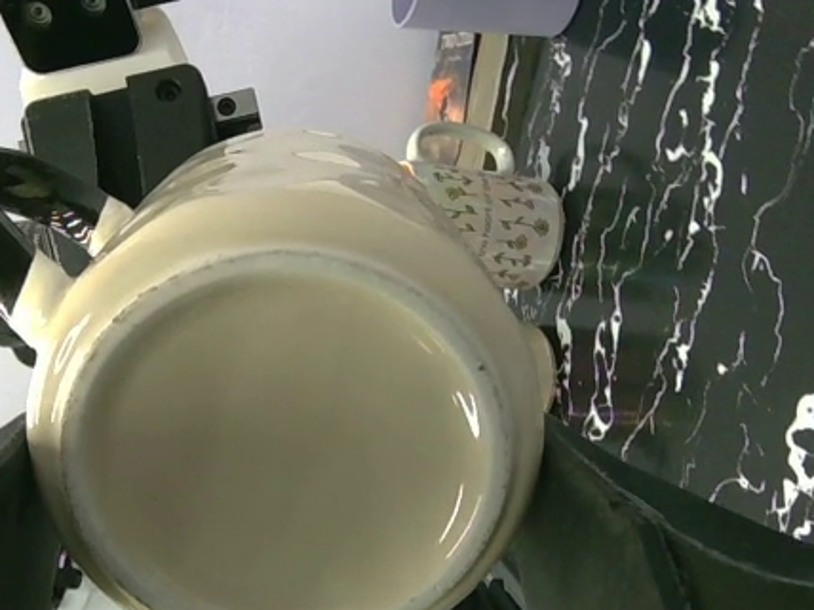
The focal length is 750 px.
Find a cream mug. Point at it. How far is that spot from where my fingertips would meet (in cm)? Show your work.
Where the fingertips would meet: at (293, 413), depth ≈ 14.9 cm
Cream mug: at (508, 217), depth ≈ 53.3 cm
Ahead = object depth - fingertip depth = 53.3 - 14.9 = 38.4 cm
Right of the fingertips ≈ 15.0 cm
Down from the fingertips ≈ -9.0 cm
Distance = sqrt(ahead^2 + right^2 + down^2) = sqrt(38.4^2 + 15.0^2 + (-9.0)^2) = 42.2 cm
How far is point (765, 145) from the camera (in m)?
0.367
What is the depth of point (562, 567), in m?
0.066
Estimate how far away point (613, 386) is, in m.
0.473
